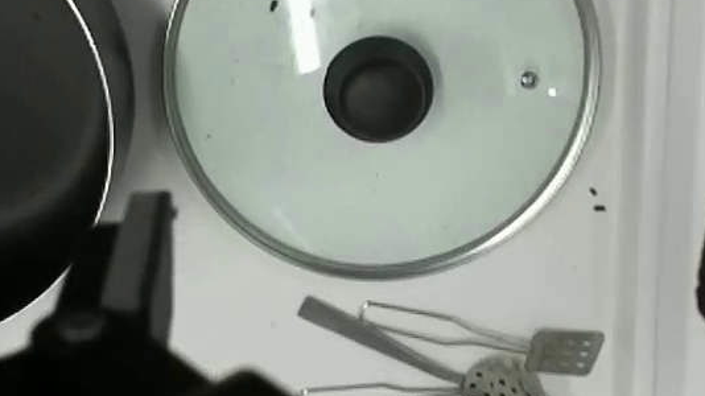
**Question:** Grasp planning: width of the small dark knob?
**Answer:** approximately 5.6 cm

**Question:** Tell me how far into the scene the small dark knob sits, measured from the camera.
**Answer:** approximately 50.4 cm

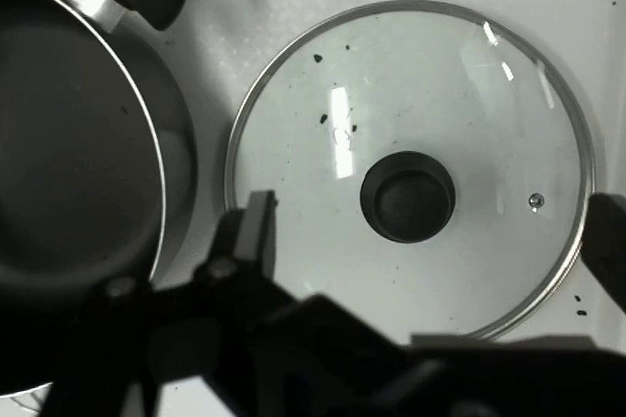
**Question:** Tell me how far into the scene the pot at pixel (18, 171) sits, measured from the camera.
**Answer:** approximately 41.0 cm

